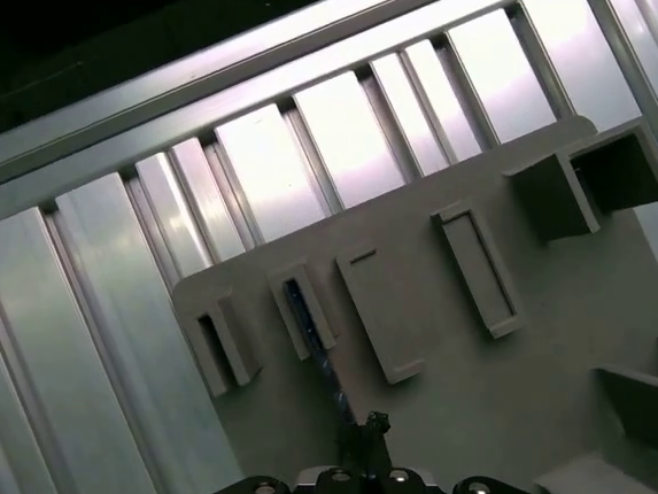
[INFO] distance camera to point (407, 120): 21.2 cm
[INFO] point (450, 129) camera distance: 21.2 cm
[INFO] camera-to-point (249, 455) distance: 19.6 cm
